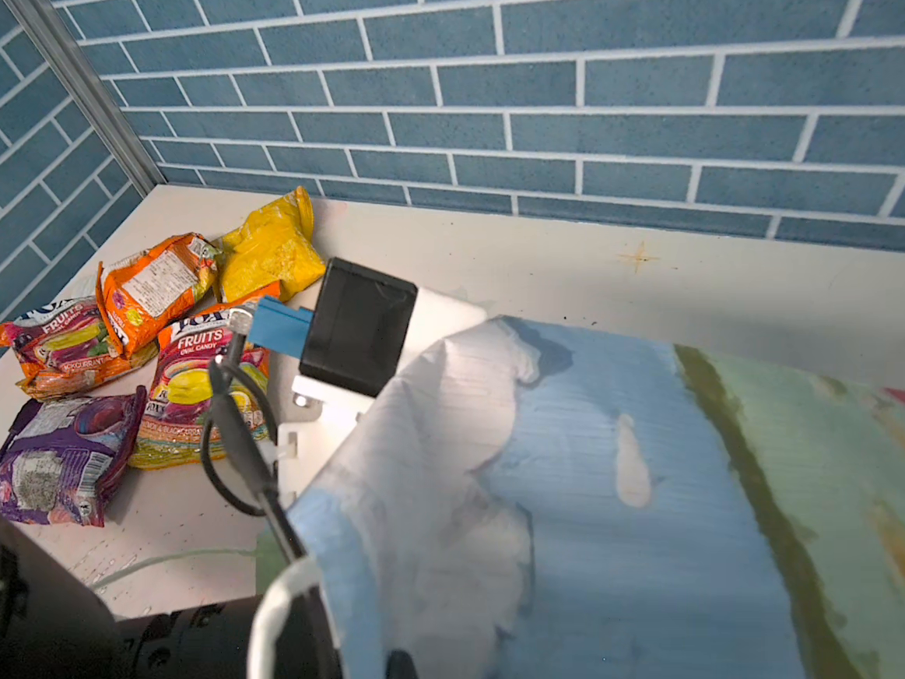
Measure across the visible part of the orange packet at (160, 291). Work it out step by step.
Physical size ≈ 11.9 cm
Edge pixels: (101, 313), (216, 272)
Size in the image = √((216 − 101)² + (313 − 272)²) = 122 px
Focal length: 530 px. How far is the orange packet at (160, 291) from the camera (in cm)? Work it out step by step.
Depth = focal length × physical size / size in the image = 530 × 11.9 / 122 = 51.7 cm
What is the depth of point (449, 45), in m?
0.438
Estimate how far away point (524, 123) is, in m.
0.458
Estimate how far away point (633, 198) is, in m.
0.464
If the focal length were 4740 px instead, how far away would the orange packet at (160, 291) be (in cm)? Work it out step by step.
Depth = focal length × physical size / size in the image = 4740 × 11.9 / 122 = 462.3 cm
